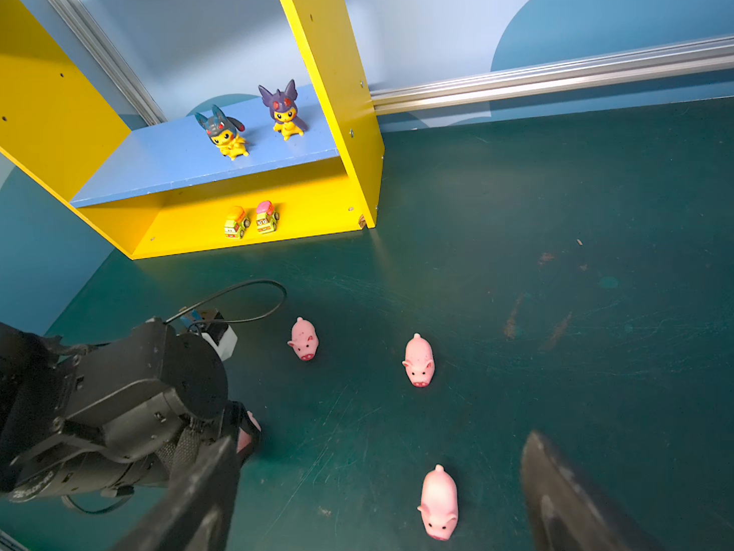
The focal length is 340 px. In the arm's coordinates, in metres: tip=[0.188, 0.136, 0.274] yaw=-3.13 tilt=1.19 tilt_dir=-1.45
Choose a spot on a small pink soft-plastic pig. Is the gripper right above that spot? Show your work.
Small pink soft-plastic pig: pixel (440, 501)
Going straight down, the gripper lands at: (457, 539)
Offset right in the picture ~ -0.008 m
Offset up in the picture ~ 0.023 m
Picture right, in the arm's axes = (cos(yaw), sin(yaw)) = (cos(-3.13), sin(-3.13)) = (-1.000, -0.012)
Picture up, in the arm's axes = (-sin(yaw), cos(yaw)) = (0.012, -1.000)
Move = offset right * picture right + offset up * picture up = -0.008 * (-1.000, -0.012) + 0.023 * (0.012, -1.000) = (0.008, -0.023) m
Target = tip + move = (0.188, 0.136) + (0.008, -0.023) = (0.196, 0.113) m
Distance to move = sqrt(0.008**2 + (-0.023)**2) = 0.024 m
Lined up (within 0.02 m)? 0.024 >= 0.02, so no
